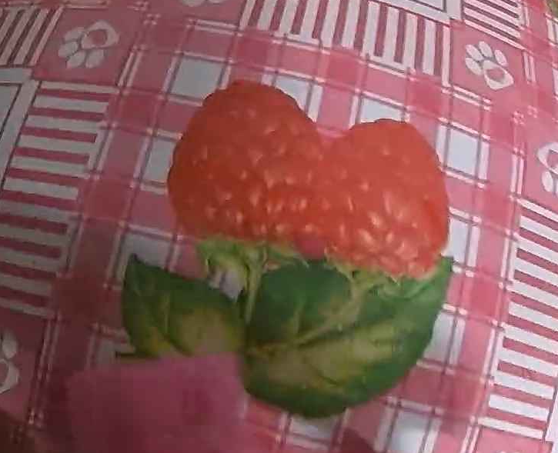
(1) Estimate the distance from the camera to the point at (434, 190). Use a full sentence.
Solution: Seen from the camera, the point at (434, 190) lies at a depth of 127 mm.
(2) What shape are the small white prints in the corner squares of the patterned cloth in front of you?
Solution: They are shaped like paw prints.
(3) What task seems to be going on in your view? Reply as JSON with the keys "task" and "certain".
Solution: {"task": "unclear; the camera is looking down at a patterned surface with a plain pink patch near the bottom", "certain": false}
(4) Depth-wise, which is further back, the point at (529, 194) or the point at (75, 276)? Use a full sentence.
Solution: In this photo, of the point at (529, 194) and the point at (75, 276), the more distant one is the point at (529, 194).
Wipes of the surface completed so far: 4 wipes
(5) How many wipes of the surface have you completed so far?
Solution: I have completed 4 wipes so far.
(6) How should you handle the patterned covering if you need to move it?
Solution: Grip it gently by an edge and lift slowly, so that it doesn't get creased or torn.
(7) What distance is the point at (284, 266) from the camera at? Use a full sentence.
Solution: By my estimate, the point at (284, 266) is 118 mm from the camera.
